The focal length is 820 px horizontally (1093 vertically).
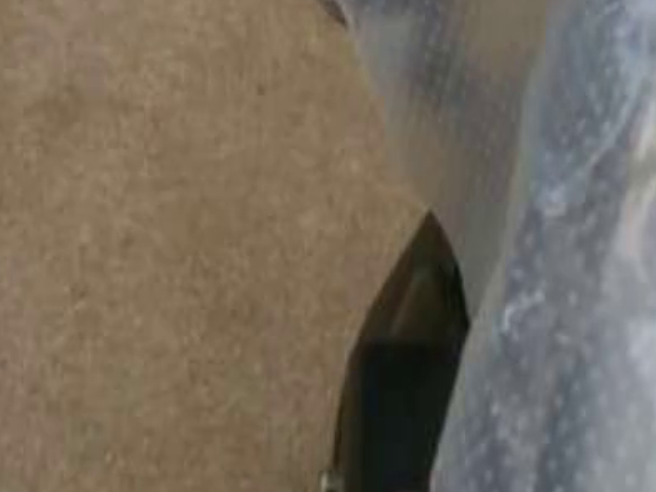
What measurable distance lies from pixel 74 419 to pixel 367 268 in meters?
0.168

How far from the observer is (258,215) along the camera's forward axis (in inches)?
18.21

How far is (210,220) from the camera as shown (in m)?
0.453

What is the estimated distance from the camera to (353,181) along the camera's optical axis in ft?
1.584

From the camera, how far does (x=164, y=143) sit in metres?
0.463

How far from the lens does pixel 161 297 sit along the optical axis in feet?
1.412

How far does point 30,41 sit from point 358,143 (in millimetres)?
185

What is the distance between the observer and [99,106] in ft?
1.504

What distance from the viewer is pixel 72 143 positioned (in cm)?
44.5

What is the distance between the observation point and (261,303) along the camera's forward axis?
1.455 ft

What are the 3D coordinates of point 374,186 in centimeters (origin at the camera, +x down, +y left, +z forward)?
(-2.6, -2.8, 48.4)

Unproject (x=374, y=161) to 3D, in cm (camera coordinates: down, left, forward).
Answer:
(-3.7, -2.8, 48.8)

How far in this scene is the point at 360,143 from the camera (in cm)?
49.2

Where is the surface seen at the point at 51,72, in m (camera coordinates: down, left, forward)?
(-0.069, 0.148, 0.455)
